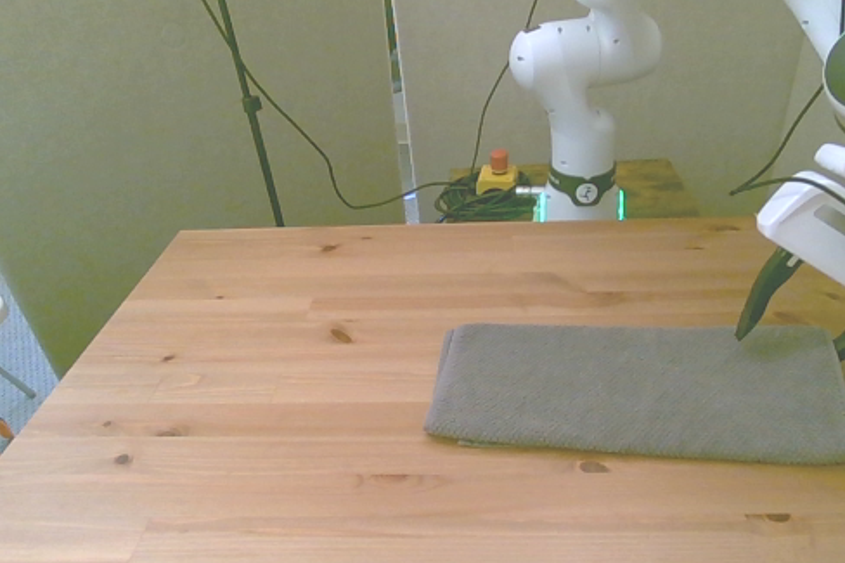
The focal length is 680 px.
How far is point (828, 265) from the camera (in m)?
0.642
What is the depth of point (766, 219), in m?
0.637
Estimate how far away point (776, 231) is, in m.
0.634
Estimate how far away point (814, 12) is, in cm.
73.5
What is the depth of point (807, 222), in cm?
62.9
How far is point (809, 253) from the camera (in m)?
0.639
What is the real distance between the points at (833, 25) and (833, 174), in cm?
21.9
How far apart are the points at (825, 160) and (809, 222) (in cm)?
5.8
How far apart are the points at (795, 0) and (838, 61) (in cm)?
16.1
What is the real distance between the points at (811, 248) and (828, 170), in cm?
7.3
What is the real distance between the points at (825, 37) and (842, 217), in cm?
23.2
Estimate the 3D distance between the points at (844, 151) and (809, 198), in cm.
4.9
